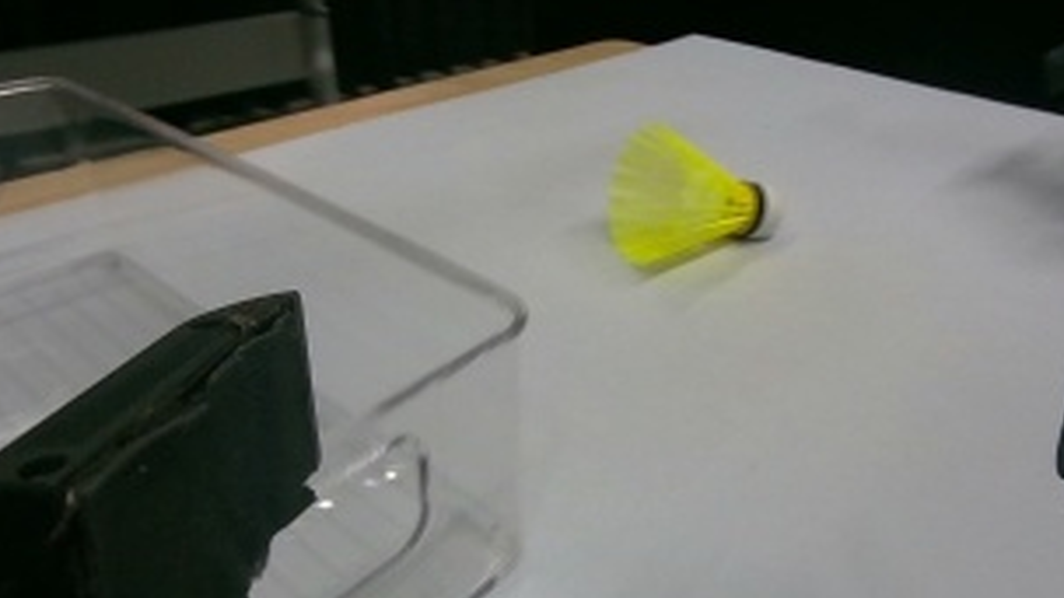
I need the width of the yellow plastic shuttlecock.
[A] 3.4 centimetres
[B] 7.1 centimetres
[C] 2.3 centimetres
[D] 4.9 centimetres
D
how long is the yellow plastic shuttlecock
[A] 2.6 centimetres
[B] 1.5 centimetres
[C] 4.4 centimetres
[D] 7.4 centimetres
D
